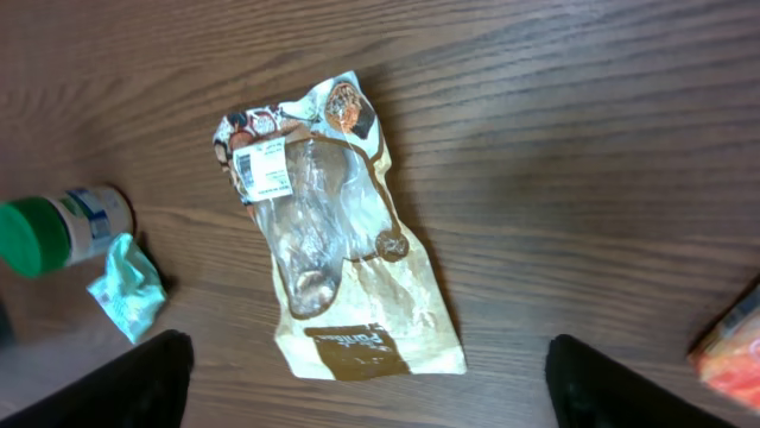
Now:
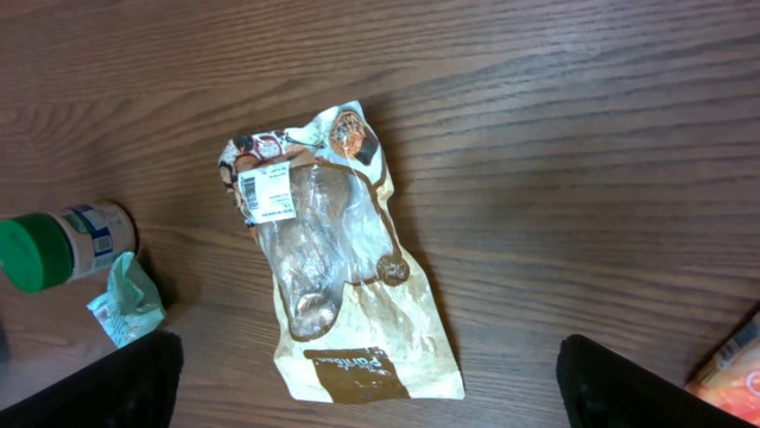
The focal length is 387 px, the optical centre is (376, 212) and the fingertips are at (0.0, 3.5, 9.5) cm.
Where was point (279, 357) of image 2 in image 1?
[280, 336]
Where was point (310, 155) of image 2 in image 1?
[306, 129]
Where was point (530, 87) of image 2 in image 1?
[531, 53]
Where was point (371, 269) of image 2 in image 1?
[370, 246]
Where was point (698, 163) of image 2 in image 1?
[704, 128]
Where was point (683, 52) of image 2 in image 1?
[690, 12]
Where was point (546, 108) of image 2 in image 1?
[548, 75]
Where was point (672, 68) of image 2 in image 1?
[679, 29]
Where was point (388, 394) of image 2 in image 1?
[389, 370]
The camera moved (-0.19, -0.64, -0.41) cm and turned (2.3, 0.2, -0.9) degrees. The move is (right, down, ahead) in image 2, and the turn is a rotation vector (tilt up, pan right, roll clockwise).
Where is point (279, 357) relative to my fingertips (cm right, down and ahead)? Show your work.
Match in image 1: (280, 336)
Lens distortion: small
Corrected for the turn = (280, 336) rotated by (-2.3, -0.2, 0.9) degrees = (275, 352)
Disparity in y = 352 - 357 = -5 px, too small to triangulate
Depth ~ 31.6 cm
Right of the camera = (x - centre x) * depth / focal length = (279 - 376) * 31.6 / 387 = -7.9 cm
Down from the camera = (y - centre y) * depth / focal length = (357 - 212) * 31.6 / 387 = 11.8 cm
Offset = (right, down, depth) - fingertips = (-7.9, 11.8, 31.6) - (0.0, 3.5, 9.5) = (-7.9, 8.3, 22.1) cm
If I closed now, would that point be between the fingertips? no
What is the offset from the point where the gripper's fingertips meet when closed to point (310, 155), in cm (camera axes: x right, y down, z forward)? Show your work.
Match in image 1: (306, 129)
Lens distortion: small
Corrected for the turn = (306, 129) rotated by (-2.3, -0.2, 0.9) degrees = (306, 144)
Disparity in y = 144 - 155 = -11 px
Pixels from centre = 144 - 212 = -68 px
Depth = (focal length * move down - pixels from centre * move ahead) / disparity = (387 * (-0.64) - (-68) * (-0.41)) / (-11) = (-247.68 - 27.88) / (-11) = -275.56 / (-11) = 25.1 cm
Right of the camera = (x - centre x) * depth / focal length = (310 - 376) * 25.1 / 387 = -4.3 cm
Down from the camera = (y - centre y) * depth / focal length = (155 - 212) * 25.1 / 387 = -3.7 cm
Offset = (right, down, depth) - fingertips = (-4.3, -3.7, 25.1) - (0.0, 3.5, 9.5) = (-4.3, -7.2, 15.6) cm
If I closed now, would that point be between the fingertips? no
